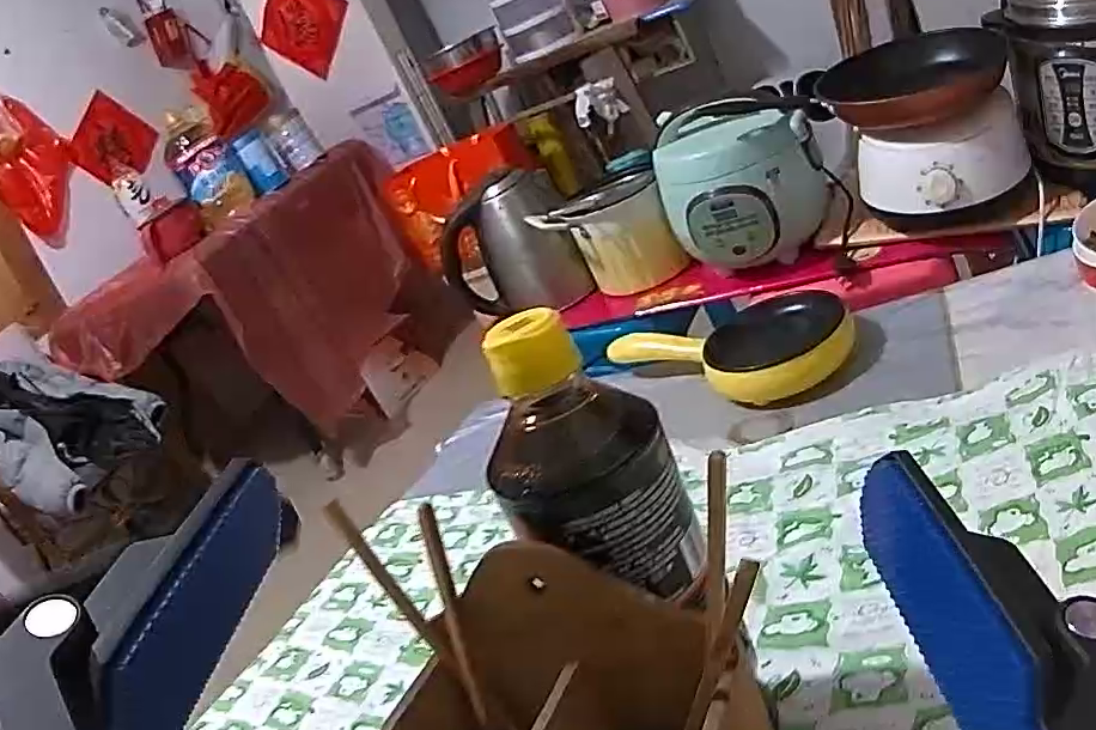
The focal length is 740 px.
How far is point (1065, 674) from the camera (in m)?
0.065
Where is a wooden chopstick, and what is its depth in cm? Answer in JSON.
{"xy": [473, 693], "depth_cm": 28.6}
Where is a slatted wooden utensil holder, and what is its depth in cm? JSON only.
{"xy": [592, 665], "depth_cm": 26.9}
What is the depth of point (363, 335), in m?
2.044
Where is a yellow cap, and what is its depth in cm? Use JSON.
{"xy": [533, 352], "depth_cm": 27.2}
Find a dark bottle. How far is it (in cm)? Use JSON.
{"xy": [585, 476], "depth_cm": 26.4}
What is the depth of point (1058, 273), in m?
0.611
